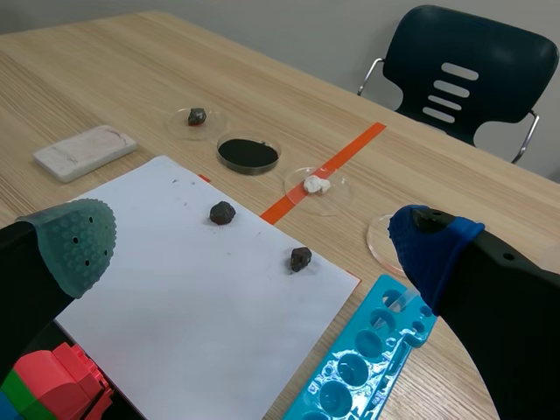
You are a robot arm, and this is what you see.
Depth estimate for the spot at pixel (318,53), please. Use cm. Digits only.
125.7
camera to the spot at pixel (541,131) distance pls
Use cm. Digits only.
111.3
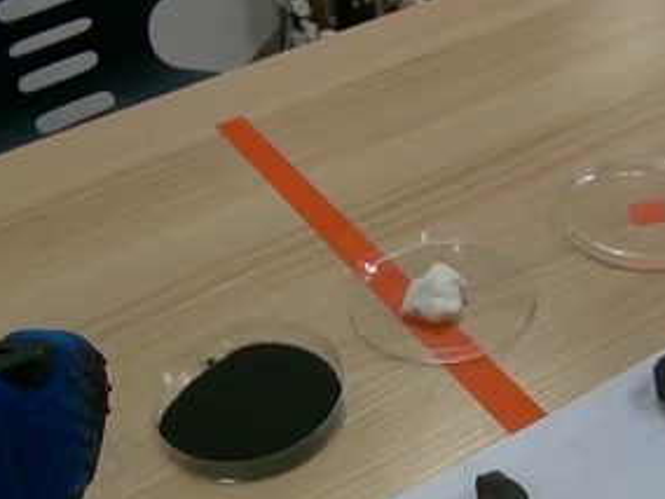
Depth estimate for the spot at pixel (235,83), please. Use cm. Digits only.
66.6
camera to the spot at pixel (120,132) distance pls
Use cm. Digits only.
63.1
